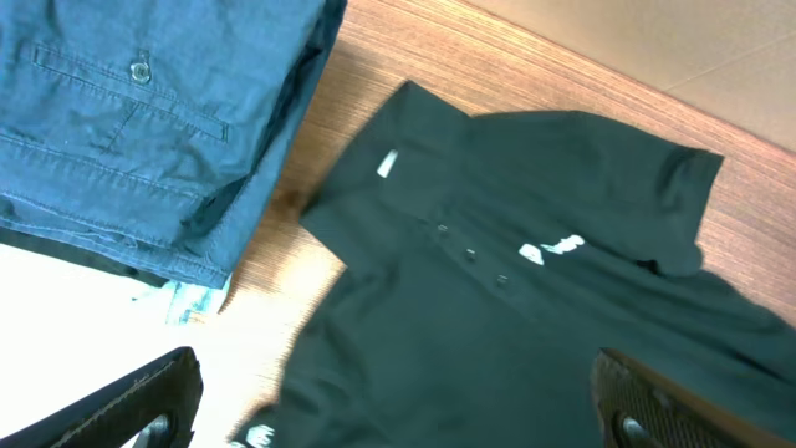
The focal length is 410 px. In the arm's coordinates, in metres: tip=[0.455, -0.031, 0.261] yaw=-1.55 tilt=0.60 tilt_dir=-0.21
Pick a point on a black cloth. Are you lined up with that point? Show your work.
Black cloth: pixel (457, 331)
Spot straight below the gripper: (348, 298)
Error right in the picture ≈ 0.100 m
Error up in the picture ≈ -0.030 m
Picture right, in the arm's axes = (cos(yaw), sin(yaw)) = (cos(-1.55), sin(-1.55)) = (0.021, -1.000)
Picture up, in the arm's axes = (-sin(yaw), cos(yaw)) = (1.000, 0.021)
Move = error right × picture right + error up × picture up = 0.100 × (0.021, -1.000) + (-0.030) × (1.000, 0.021) = (-0.028, -0.101) m
Target = tip + move = (0.455, -0.031) + (-0.028, -0.101) = (0.427, -0.132) m
Length of the move = √((-0.028)² + (-0.101)²) = 0.105 m
Lined up (within 0.02 m)? 0.105 ≥ 0.02, so no
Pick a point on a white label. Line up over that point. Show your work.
White label: pixel (386, 167)
Spot straight below the gripper: (348, 298)
Error right in the picture ≈ 0.031 m
Error up in the picture ≈ 0.120 m
Picture right, in the arm's axes = (cos(yaw), sin(yaw)) = (cos(-1.55), sin(-1.55)) = (0.021, -1.000)
Picture up, in the arm's axes = (-sin(yaw), cos(yaw)) = (1.000, 0.021)
Move = error right × picture right + error up × picture up = 0.031 × (0.021, -1.000) + 0.120 × (1.000, 0.021) = (0.121, -0.028) m
Target = tip + move = (0.455, -0.031) + (0.121, -0.028) = (0.576, -0.059) m
Length of the move = √(0.121² + (-0.028)²) = 0.124 m
Already lined up (within 0.02 m)? 0.124 ≥ 0.02, so no
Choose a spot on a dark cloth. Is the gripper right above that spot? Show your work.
Dark cloth: pixel (156, 88)
Spot straight below the gripper: (348, 298)
Error right in the picture ≈ -0.143 m
Error up in the picture ≈ 0.150 m
Picture right, in the arm's axes = (cos(yaw), sin(yaw)) = (cos(-1.55), sin(-1.55)) = (0.021, -1.000)
Picture up, in the arm's axes = (-sin(yaw), cos(yaw)) = (1.000, 0.021)
Move = error right × picture right + error up × picture up = -0.143 × (0.021, -1.000) + 0.150 × (1.000, 0.021) = (0.147, 0.146) m
Target = tip + move = (0.455, -0.031) + (0.147, 0.146) = (0.602, 0.115) m
Length of the move = √(0.147² + 0.146²) = 0.207 m
Lined up (within 0.02 m)? 0.207 ≥ 0.02, so no
